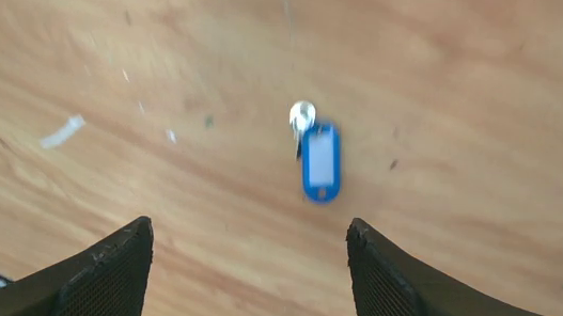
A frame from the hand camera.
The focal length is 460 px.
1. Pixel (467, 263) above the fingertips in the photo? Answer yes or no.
no
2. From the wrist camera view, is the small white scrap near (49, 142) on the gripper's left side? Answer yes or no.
yes
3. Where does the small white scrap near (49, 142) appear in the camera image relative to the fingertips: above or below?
above
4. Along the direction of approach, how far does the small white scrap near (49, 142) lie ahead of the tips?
~12.1 cm
